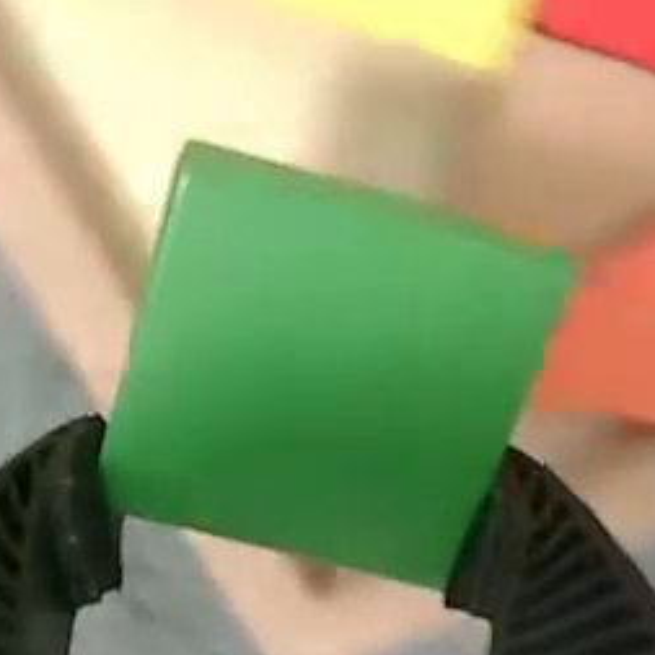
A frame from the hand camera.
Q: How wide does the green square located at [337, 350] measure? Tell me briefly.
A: Roughly 3.9 centimetres.
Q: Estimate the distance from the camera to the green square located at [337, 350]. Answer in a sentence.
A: That's 11.5 centimetres.
